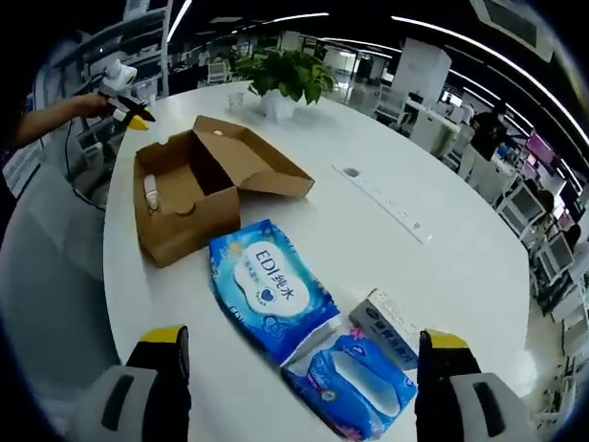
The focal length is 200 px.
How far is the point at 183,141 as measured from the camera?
1.361 feet

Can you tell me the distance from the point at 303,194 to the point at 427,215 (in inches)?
12.58

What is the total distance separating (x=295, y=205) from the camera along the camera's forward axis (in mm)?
390

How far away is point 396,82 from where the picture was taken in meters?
3.826

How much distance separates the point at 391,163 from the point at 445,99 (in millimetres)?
5248

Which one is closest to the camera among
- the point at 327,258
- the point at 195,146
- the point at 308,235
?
the point at 327,258

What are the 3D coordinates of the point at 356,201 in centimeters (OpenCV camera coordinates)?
(13.2, -4.3, 42.1)

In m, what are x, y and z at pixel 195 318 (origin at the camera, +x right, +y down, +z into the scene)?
(-0.133, 0.125, 0.223)

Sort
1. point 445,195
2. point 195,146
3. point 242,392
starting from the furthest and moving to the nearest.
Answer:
point 445,195, point 195,146, point 242,392

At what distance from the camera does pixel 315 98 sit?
2.058ft

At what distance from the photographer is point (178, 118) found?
2.393 feet

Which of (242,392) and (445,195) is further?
(445,195)

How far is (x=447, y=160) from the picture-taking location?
87.80 inches

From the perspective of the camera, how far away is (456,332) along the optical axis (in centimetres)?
22.7

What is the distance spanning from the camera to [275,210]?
0.373 metres

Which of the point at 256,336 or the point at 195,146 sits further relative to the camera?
the point at 195,146

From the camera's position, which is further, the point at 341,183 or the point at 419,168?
the point at 419,168

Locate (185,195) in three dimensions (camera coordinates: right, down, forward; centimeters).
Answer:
(-22.7, -5.6, 37.5)

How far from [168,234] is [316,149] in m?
0.463

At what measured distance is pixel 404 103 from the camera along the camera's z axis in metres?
2.402

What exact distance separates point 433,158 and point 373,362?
3.003 feet

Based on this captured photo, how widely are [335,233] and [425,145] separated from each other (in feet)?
9.996

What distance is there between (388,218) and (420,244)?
8.8 cm
